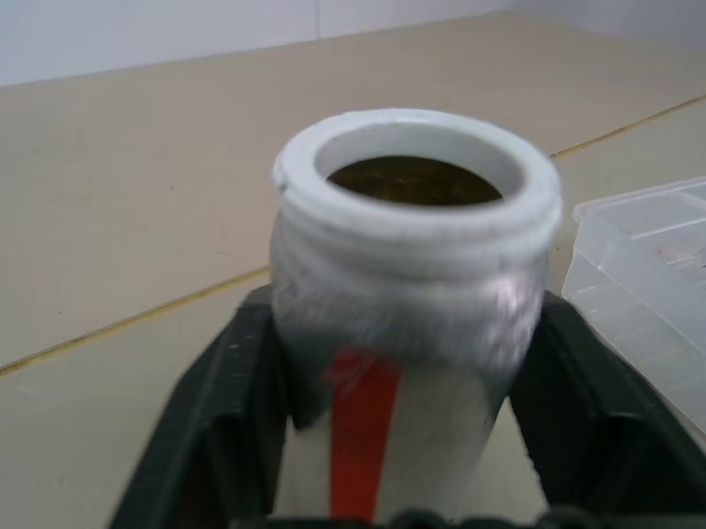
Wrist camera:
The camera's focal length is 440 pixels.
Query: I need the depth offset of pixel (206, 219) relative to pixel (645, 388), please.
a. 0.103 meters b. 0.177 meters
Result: b
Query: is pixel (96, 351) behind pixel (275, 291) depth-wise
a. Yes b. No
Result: a
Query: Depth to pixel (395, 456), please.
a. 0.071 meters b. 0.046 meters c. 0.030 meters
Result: a
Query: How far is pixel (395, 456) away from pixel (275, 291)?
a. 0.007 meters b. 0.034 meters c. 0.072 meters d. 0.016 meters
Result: b
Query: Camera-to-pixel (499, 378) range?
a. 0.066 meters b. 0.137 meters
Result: a
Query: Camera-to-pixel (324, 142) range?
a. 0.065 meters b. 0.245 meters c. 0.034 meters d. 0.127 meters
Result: a
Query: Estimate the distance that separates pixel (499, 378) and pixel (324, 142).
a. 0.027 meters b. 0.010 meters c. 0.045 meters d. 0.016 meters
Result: c
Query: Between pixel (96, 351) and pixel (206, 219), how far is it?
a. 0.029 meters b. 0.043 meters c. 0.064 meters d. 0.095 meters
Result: d
